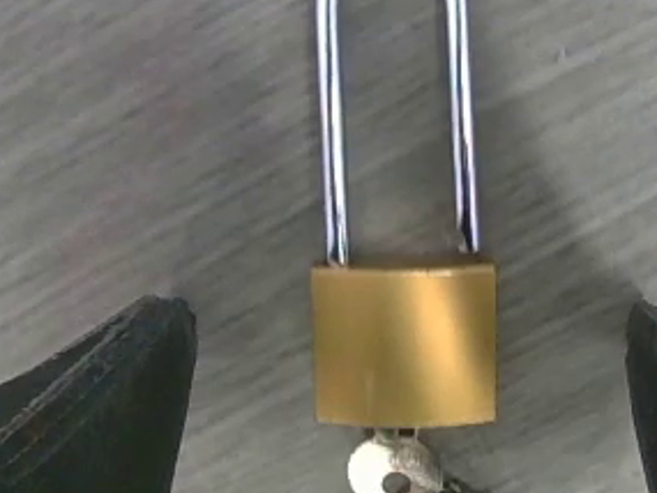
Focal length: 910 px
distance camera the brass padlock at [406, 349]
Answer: 14.2 cm
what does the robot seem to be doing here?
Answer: reaching to grasp a padlock
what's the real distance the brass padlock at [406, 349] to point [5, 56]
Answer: 8.1 cm
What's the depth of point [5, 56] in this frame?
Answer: 15.2 cm
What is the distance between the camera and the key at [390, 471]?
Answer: 15.5 cm
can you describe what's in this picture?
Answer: a gold-colored padlock with a long shiny metal shackle lies on a grey, streaky surface, with a silver key at its bottom end. dark gripper fingers show at the left and right edges.
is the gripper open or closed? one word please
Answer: open
